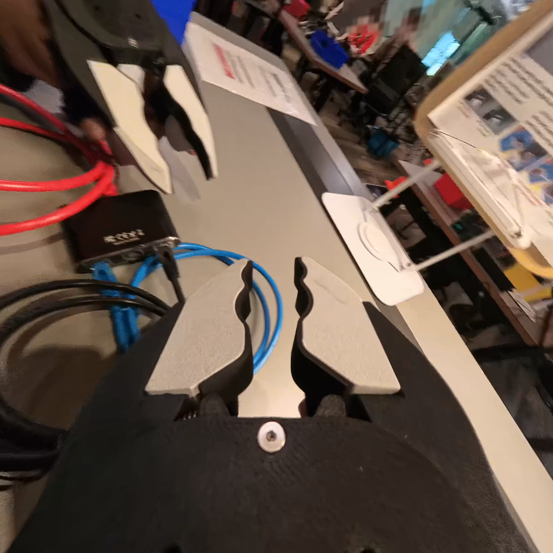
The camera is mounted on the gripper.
the spot at pixel column 273, row 550 depth estimate (centimetres): 3.7
depth of the spot at pixel column 120, row 453 (centimetres): 5.1
sensor-to-spot at pixel column 550, row 137 distance (centimetres): 29.0
distance camera to the spot at pixel column 499, row 17 (centimetres): 451.7
measured depth of the spot at pixel column 102, row 358 (centimetres): 16.4
the spot at pixel column 178, row 77 camera distance (centimetres): 20.4
spatial distance the spot at pixel column 120, row 453 to the spot at pixel column 102, row 358 (centimetres): 14.5
